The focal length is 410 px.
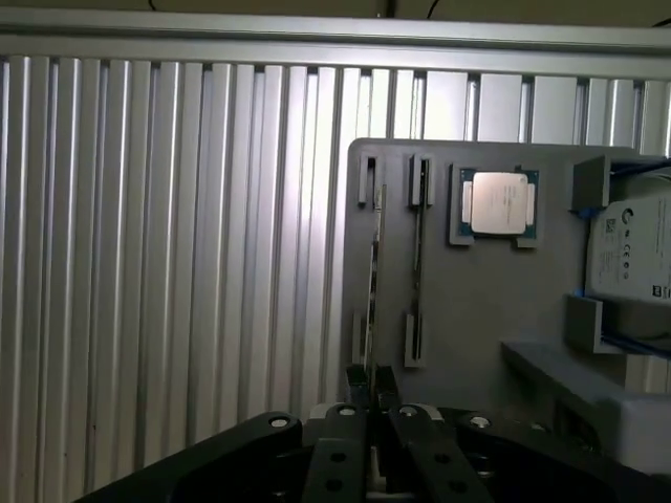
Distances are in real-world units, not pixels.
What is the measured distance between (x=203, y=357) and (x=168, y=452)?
0.262 feet

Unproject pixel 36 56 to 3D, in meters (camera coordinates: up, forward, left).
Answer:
(0.157, 0.319, 0.234)

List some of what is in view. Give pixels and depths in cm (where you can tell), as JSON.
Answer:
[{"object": "ram", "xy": [374, 271]}, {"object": "square chip", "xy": [495, 202], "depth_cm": 28.2}, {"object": "thin dark strip", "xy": [417, 263], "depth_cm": 29.6}, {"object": "hard drive", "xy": [635, 245], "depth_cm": 24.0}]

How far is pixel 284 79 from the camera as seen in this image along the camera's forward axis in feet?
1.02

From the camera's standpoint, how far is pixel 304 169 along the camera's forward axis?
1.018 ft

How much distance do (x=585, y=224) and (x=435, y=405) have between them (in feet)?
0.55

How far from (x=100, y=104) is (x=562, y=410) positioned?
41.3 cm

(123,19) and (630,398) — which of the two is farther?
(123,19)

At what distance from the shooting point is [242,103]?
311 millimetres

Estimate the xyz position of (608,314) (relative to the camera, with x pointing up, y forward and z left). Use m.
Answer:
(-0.038, 0.263, -0.176)

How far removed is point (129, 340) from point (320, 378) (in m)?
0.15

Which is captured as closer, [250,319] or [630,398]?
[630,398]

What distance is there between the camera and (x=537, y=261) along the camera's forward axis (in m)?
0.29

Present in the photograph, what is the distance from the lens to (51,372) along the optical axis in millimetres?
321

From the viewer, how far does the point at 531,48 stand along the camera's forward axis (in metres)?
0.30

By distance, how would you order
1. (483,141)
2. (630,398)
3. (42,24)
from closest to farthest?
(630,398)
(483,141)
(42,24)

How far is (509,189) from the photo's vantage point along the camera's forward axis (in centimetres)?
28.1

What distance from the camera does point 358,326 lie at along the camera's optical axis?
288 mm
